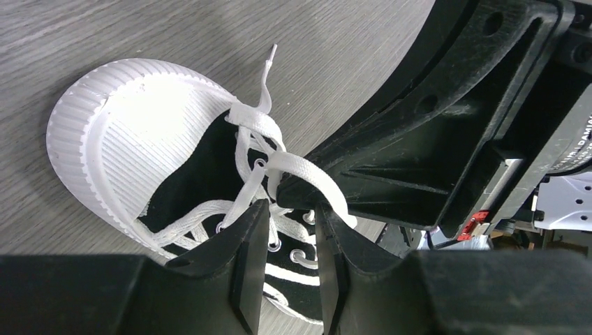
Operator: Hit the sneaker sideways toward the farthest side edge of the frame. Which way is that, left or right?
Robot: right
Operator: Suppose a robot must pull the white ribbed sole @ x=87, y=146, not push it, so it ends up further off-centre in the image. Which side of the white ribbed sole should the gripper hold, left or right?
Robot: left
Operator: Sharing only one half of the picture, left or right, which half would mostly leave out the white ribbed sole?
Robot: right
